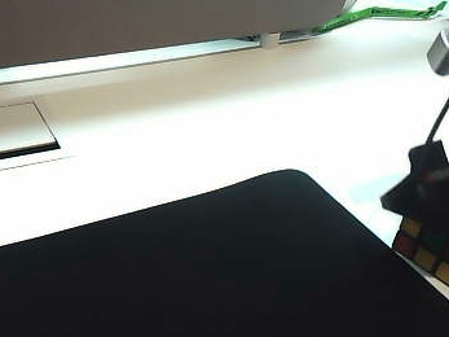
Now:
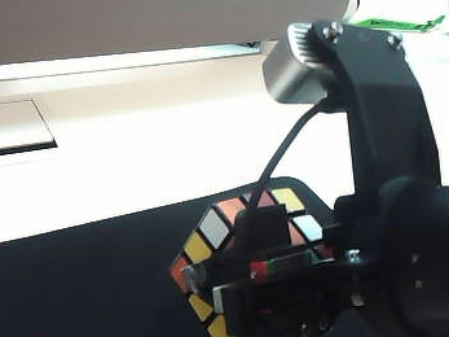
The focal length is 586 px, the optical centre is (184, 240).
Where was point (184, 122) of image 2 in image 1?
[185, 119]
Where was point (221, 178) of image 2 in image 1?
[224, 174]
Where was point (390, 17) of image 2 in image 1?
[390, 5]
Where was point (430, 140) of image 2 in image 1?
moved
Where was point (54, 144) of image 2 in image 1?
[57, 145]
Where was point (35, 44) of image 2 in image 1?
[34, 46]
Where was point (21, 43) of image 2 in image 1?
[20, 46]
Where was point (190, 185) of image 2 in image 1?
[193, 183]
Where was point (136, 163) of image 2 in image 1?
[138, 162]
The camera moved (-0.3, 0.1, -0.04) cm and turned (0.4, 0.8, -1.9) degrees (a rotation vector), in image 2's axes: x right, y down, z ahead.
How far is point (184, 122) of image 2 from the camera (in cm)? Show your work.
Same point in image 1: (185, 119)
Lens distortion: small
Without the rotation = (185, 119) rotated by (-0.4, -0.8, 1.9) degrees = (181, 123)
Disparity in x = 181 - 184 = -3 px, too small to triangulate
Depth ≈ 59.8 cm
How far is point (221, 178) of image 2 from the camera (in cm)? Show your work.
Same point in image 1: (224, 174)
Lens distortion: small
Without the rotation = (224, 174) rotated by (-0.4, -0.8, 1.9) degrees = (218, 179)
Disparity in x = 218 - 221 = -3 px, too small to triangulate
Depth ≈ 53.3 cm
